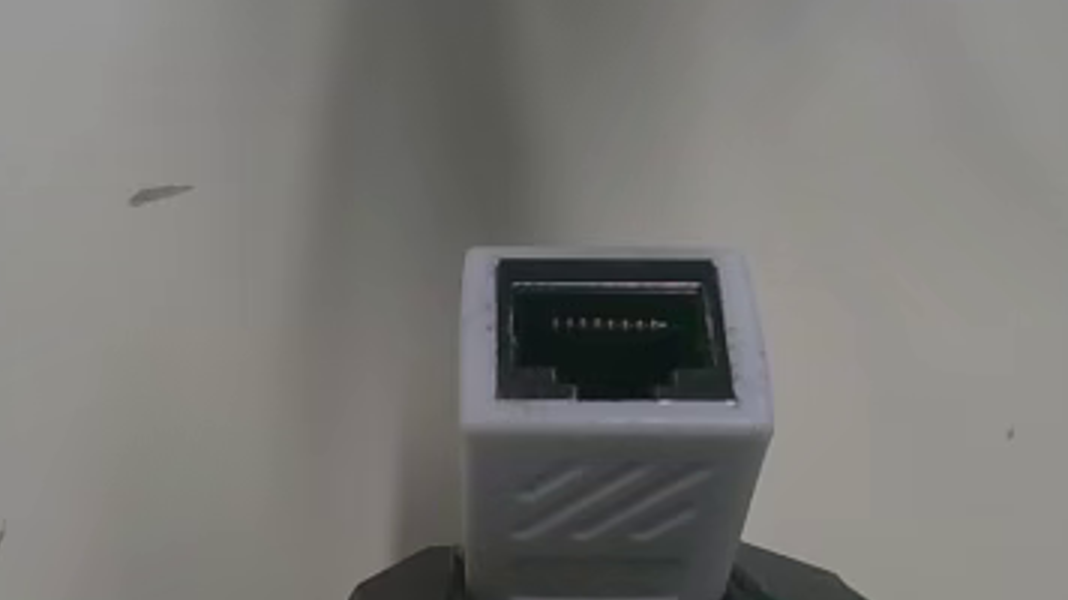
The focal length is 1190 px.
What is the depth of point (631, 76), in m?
0.152
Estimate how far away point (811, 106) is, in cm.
14.8
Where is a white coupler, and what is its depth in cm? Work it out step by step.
Location: (607, 454)
Opposite edges: (466, 472), (757, 472)
Size in the image = 757 - 466 = 291 px
Actual size ≈ 1.9 cm
Depth = focal length × actual size / size in the image = 1190 × 1.9 / 291 = 7.8 cm
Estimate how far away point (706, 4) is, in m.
0.159
